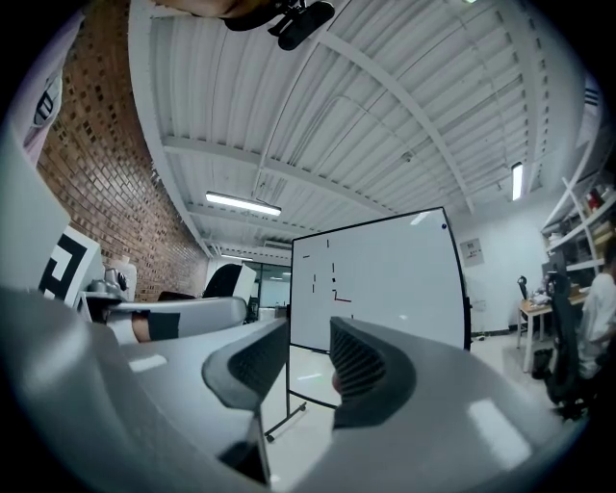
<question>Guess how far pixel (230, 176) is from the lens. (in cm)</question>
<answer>211.7</answer>
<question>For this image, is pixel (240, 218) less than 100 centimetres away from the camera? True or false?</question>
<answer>false</answer>
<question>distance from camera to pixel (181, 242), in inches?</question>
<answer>101.7</answer>
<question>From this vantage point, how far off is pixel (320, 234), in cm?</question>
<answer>119.1</answer>
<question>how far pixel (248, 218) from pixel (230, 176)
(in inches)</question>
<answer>43.7</answer>
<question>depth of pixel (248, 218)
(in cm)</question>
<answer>309.3</answer>
